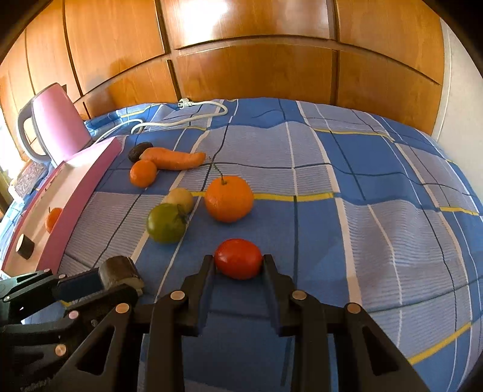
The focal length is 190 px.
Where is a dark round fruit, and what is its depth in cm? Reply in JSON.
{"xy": [135, 153], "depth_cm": 24.2}
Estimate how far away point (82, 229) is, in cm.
16.9
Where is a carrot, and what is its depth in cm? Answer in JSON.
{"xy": [166, 159], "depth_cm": 21.2}
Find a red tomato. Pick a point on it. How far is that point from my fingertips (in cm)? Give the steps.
Where the fingertips would meet: pixel (238, 261), depth: about 12.9 cm
Red tomato: pixel (237, 257), depth: about 10.7 cm
Forward = object depth - fingertip depth = 10.7 - 12.9 = -2.2 cm
Right of the fingertips: about -0.1 cm
Down from the fingertips: about -0.8 cm
Distance = sqrt(forward^2 + right^2 + down^2) = sqrt((-2.2)^2 + (-0.1)^2 + (-0.8)^2) = 2.3 cm
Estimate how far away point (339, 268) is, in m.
0.11
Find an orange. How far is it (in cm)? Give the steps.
Location: (228, 196)
Edges: (207, 210), (249, 186)
Apparent size = sqrt((249 - 207)^2 + (210 - 186)^2) = 48 px
Real size: about 3.9 cm
Distance = focal length * real size / apparent size = 190 * 3.9 / 48 = 15.4 cm
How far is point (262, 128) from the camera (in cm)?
26.4
